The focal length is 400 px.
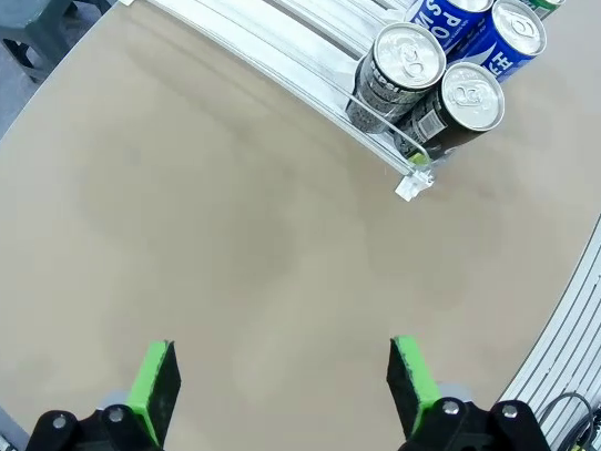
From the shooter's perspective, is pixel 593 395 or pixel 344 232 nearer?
pixel 344 232

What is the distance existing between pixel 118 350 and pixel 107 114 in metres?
0.230

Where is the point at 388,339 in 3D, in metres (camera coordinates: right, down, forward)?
(0.084, 0.108, 0.362)

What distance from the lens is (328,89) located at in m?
0.366

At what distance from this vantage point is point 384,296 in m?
0.365

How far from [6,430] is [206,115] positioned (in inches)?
60.94

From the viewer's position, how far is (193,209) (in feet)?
1.159

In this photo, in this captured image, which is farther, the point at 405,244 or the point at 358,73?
the point at 405,244

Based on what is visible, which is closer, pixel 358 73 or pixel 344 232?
pixel 358 73

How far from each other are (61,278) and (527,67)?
1.846 ft

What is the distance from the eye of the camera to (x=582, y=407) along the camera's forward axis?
20.40 inches

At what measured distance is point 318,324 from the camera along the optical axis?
358 mm

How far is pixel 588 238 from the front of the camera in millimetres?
392

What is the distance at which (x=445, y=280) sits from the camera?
0.372 metres

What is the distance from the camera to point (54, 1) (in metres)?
0.831

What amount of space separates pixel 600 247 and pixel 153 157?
0.678 meters

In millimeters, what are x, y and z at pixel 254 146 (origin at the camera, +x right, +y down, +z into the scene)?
(-42, -73, 362)
